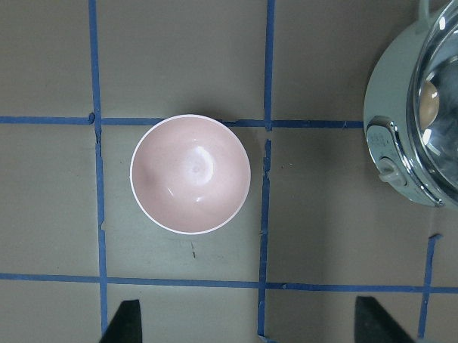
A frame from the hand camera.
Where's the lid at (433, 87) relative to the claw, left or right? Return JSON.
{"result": "right"}
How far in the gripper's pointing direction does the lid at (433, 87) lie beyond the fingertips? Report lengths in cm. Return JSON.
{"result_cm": 26.6}
